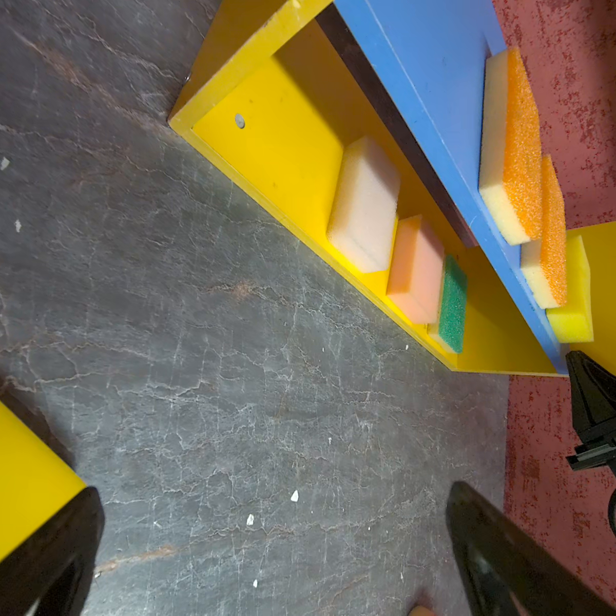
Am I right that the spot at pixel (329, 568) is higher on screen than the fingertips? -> No.
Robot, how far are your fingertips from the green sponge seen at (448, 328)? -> My estimate: 43.9cm.
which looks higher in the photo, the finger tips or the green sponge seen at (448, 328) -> In the photo, the green sponge seen at (448, 328) appears higher than the finger tips.
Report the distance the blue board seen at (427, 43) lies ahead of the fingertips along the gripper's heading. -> Still 15.9cm.
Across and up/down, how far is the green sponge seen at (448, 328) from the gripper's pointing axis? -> It's 23.7cm right and 14.6cm down in the gripper's frame.
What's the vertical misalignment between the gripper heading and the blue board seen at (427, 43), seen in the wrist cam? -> Estimate: 12.1cm up.
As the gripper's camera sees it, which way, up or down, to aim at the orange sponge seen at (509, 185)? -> Up, toward the orange sponge seen at (509, 185).
